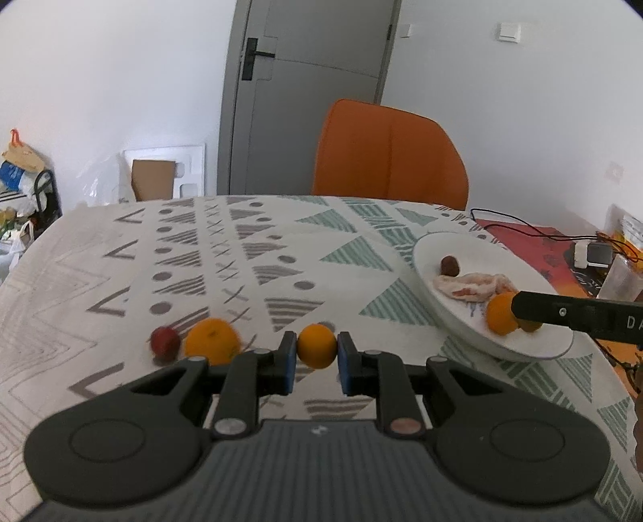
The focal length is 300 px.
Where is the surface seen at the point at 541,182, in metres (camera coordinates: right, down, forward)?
(0.717, -0.279, 0.737)

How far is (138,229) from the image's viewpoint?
0.311 m

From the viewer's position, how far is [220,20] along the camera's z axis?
40.29 inches

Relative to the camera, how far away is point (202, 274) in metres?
0.261

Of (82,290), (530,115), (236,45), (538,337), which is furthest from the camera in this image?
(236,45)

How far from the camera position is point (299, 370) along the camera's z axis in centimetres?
20.3

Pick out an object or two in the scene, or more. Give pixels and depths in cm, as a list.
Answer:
- grey door [309,92]: 139.9 cm
- small orange fruit [316,351]: 13.3 cm
- small red fruit [165,341]: 17.8 cm
- orange chair [389,155]: 74.6 cm

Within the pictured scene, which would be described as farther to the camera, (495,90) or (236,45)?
(236,45)

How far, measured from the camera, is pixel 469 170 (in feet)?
3.408

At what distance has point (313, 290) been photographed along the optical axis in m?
0.265

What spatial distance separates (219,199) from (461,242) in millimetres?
335

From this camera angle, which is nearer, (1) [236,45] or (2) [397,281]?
(2) [397,281]

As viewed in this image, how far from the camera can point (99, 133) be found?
1.124 metres

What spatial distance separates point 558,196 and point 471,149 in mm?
429

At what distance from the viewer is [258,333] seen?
0.734 feet

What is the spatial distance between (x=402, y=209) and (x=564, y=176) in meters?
0.656

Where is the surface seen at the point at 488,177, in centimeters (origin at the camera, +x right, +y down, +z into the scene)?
(63.2, -34.1, 95.6)

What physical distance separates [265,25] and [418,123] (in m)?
1.036
